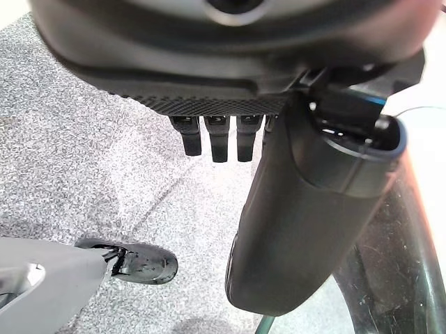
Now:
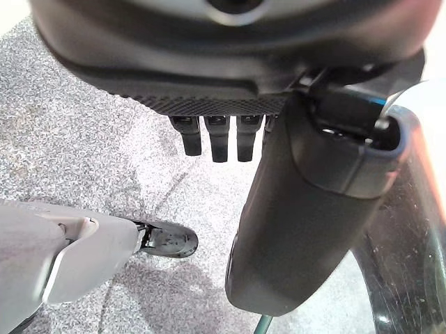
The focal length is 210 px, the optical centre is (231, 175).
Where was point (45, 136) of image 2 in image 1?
[18, 150]
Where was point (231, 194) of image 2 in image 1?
[216, 214]
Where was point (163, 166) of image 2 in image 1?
[144, 183]
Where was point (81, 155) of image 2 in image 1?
[56, 170]
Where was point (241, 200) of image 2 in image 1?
[227, 220]
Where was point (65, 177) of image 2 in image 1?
[35, 193]
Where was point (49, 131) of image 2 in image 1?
[22, 144]
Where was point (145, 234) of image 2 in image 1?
[119, 259]
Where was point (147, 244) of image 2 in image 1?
[120, 270]
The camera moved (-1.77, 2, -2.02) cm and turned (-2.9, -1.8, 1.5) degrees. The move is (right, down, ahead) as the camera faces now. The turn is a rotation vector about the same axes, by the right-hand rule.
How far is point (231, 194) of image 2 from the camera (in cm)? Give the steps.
Same point in image 1: (216, 214)
Lens distortion: small
Without the rotation = (216, 214) rotated by (2.9, 1.8, -1.5) degrees = (224, 203)
Disparity in y = 203 - 194 = 9 px, too small to triangulate
Depth by eye ~ 52.4 cm
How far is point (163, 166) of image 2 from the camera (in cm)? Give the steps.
Same point in image 1: (144, 183)
Lens distortion: small
Without the rotation = (144, 183) rotated by (2.9, 1.8, -1.5) degrees = (152, 174)
Disparity in x = 152 - 163 = -11 px
Pixels from centre = 152 - 231 = -79 px
Depth = (focal length * move right - pixels from centre * move ahead) / disparity = (210 * (-1.77) - (-79) * (-2.02)) / (-11) = (-371.7 - 159.58) / (-11) = -531.28 / (-11) = 48.3 cm
